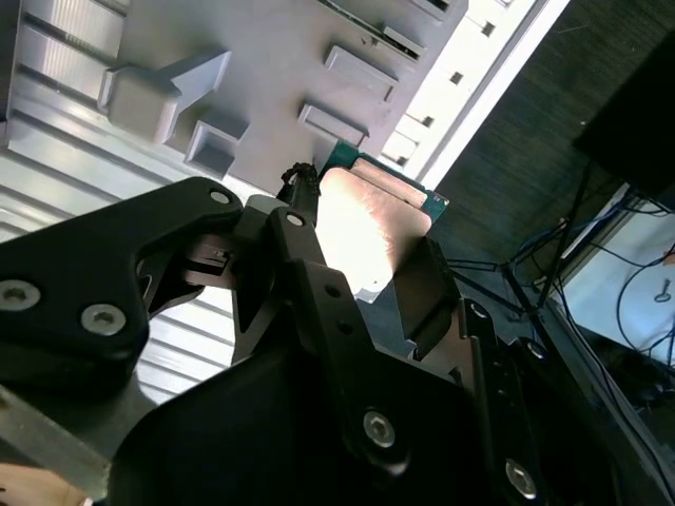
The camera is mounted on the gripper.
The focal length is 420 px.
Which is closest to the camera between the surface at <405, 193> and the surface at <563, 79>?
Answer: The surface at <405, 193>
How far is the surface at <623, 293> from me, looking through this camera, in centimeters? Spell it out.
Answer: One hundred thirty-two centimetres
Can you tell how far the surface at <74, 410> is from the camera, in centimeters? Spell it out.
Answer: Six centimetres
